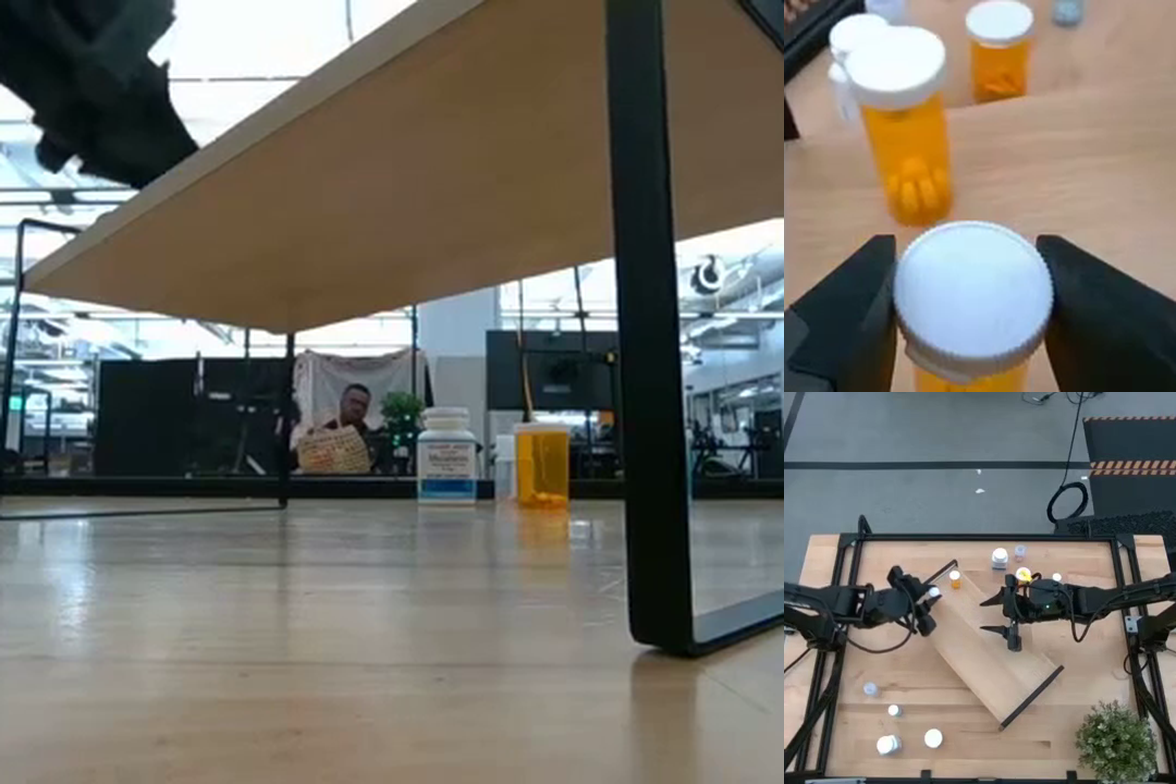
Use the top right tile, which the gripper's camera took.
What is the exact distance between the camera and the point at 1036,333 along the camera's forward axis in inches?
3.48

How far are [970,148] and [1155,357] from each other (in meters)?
0.144

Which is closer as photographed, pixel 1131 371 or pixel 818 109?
pixel 1131 371

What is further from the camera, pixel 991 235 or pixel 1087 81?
pixel 1087 81

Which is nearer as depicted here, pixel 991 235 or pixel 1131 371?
pixel 1131 371

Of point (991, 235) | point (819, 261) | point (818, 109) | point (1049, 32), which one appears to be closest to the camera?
point (991, 235)

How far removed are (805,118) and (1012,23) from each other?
0.558ft

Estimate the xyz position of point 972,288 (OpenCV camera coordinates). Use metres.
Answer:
(-0.002, 0.014, 0.091)

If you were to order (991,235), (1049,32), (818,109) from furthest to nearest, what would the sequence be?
(1049,32)
(818,109)
(991,235)

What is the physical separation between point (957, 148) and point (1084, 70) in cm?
26.4

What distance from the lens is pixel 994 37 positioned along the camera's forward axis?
367 mm

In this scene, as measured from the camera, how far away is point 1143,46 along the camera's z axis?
0.455 m

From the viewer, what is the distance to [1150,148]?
0.201m

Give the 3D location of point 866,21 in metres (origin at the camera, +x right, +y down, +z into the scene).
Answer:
(-0.074, -0.113, 0.356)

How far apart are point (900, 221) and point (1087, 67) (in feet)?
0.985

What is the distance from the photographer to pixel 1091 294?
0.081 metres

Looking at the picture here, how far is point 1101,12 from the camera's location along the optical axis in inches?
18.99

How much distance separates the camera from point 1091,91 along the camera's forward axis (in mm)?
219

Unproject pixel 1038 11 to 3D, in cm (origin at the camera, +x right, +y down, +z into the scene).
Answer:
(4.9, -15.9, 48.9)

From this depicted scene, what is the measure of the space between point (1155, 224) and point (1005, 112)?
6.7cm

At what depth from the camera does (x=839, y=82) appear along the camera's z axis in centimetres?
36.2

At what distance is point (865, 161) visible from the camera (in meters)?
0.201

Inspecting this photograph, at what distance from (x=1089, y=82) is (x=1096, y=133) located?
0.238 metres
